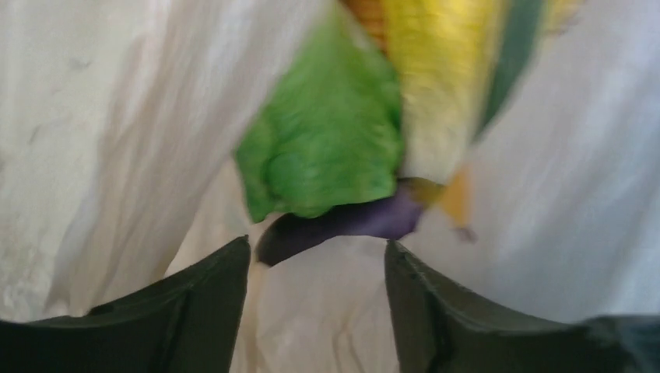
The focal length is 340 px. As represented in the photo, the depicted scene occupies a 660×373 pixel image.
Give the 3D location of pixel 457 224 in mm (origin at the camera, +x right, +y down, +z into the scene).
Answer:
(113, 33, 309)

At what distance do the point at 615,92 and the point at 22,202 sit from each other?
0.516 meters

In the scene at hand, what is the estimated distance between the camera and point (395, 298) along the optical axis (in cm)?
12.2

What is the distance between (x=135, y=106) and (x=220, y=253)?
21.4cm

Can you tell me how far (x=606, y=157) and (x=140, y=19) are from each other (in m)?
0.408

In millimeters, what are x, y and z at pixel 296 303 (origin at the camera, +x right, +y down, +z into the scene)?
(-37, 110, 320)

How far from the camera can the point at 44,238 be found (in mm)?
292

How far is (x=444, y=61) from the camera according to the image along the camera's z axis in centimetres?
18.9

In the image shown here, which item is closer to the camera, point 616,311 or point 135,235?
point 135,235

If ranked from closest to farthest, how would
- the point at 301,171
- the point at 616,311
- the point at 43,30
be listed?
the point at 301,171, the point at 43,30, the point at 616,311

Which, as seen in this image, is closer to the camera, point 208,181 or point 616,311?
point 208,181

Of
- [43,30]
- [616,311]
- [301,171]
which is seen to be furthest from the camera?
[616,311]

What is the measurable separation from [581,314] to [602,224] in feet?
0.316

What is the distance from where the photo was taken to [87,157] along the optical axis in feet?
0.906

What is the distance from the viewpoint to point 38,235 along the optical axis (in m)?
0.291

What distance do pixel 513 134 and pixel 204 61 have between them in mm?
266

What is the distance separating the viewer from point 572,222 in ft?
1.026

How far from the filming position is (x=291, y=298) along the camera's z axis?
1.046ft

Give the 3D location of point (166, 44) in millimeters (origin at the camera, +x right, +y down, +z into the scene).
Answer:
(-131, -113, 258)

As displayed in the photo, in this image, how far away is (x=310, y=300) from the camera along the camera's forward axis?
32.0 centimetres

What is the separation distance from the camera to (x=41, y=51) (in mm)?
254

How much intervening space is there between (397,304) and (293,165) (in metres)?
0.098
